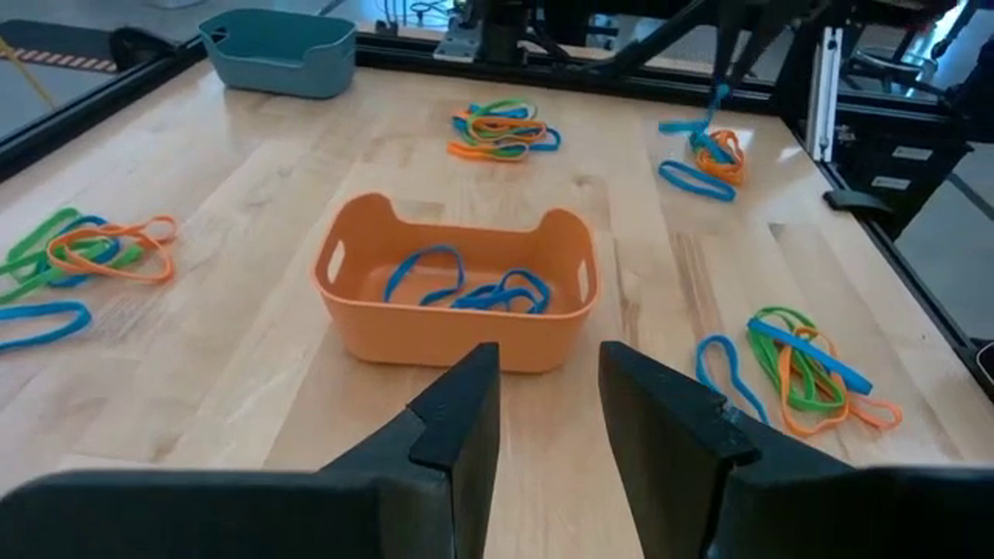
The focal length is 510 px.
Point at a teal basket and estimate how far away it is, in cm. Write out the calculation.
Pixel: (264, 67)
Edges: (205, 44), (354, 61)
Span in the image = sqrt((354 - 205)**2 + (61 - 44)**2) = 150 px
Physical span ~ 15.1 cm
Distance from the camera = focal length * physical span / span in the image = 510 * 15.1 / 150 = 51.3 cm
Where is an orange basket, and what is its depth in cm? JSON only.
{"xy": [395, 333], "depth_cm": 26.5}
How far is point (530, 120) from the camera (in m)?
0.511
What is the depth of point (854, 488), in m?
0.039
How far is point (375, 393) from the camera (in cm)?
28.0
